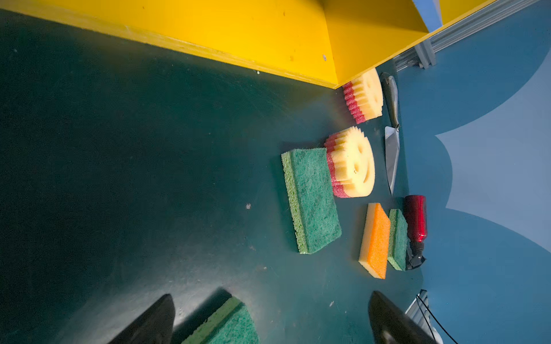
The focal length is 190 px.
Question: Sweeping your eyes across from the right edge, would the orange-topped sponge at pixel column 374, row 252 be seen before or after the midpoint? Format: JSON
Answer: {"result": "before"}

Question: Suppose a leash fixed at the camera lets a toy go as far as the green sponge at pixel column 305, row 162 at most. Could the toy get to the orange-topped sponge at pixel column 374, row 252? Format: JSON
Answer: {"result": "no"}

